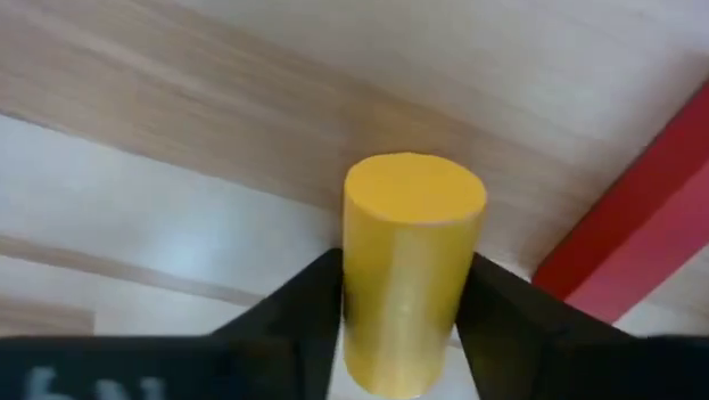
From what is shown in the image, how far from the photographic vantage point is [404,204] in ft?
0.235

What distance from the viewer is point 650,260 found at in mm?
93

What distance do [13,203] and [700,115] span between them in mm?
166

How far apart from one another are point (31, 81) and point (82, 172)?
0.069 feet

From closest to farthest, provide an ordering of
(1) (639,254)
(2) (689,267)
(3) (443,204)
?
(3) (443,204)
(1) (639,254)
(2) (689,267)

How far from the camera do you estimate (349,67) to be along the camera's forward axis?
3.19 inches

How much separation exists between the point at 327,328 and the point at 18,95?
0.267 feet

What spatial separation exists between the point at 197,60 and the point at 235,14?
13mm

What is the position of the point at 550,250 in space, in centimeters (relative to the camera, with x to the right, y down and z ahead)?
(6.1, 1.6, 11.3)

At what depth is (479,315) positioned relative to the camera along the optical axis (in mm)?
80

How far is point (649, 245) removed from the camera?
91 millimetres

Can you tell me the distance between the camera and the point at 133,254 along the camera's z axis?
10.0cm

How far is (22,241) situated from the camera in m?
0.094

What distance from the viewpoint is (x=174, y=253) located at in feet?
0.330

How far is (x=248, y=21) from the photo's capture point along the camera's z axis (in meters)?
0.075

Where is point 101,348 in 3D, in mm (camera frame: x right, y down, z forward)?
(-25, 14, 36)

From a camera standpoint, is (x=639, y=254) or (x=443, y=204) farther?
(x=639, y=254)

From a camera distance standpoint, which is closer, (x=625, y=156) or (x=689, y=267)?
(x=625, y=156)

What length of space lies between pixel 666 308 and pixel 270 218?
147 mm

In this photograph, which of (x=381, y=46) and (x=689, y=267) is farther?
(x=689, y=267)

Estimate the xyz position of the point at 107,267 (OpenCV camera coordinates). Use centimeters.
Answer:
(-6.7, 1.8, 10.1)

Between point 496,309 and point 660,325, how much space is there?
0.373ft

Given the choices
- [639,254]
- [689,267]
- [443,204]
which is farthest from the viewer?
[689,267]
